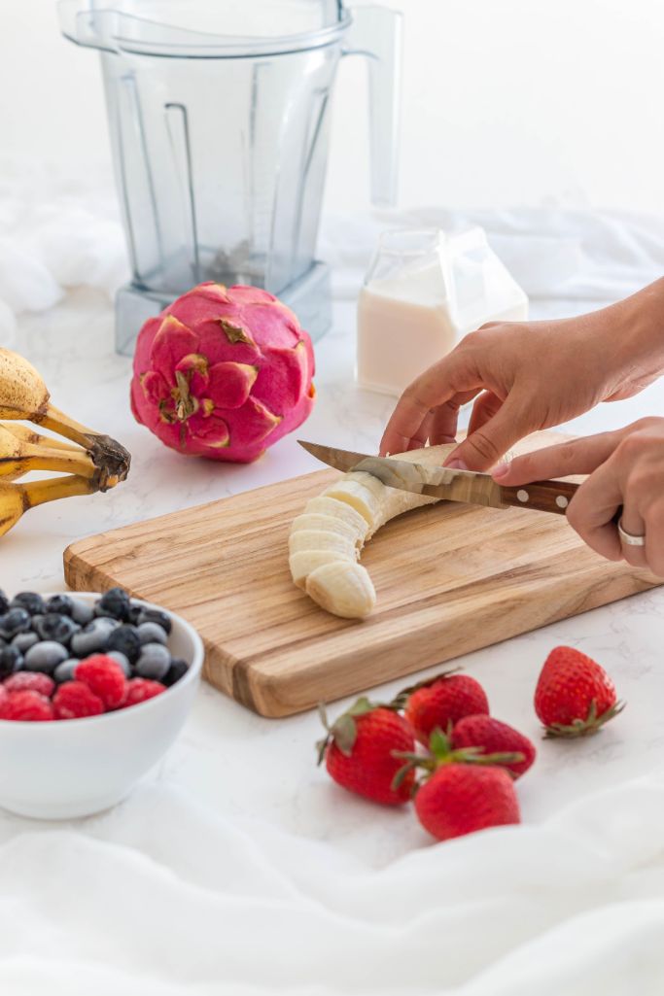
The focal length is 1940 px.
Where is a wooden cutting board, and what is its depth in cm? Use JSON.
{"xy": [403, 561], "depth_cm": 106.2}
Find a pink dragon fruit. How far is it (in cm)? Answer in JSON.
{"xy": [224, 372], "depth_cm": 115.9}
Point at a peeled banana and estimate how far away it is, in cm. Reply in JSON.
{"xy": [348, 534], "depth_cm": 105.1}
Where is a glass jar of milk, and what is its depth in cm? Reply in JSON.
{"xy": [427, 302], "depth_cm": 130.9}
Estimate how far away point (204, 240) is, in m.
1.399
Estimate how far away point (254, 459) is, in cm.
123.2
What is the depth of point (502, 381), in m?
1.130
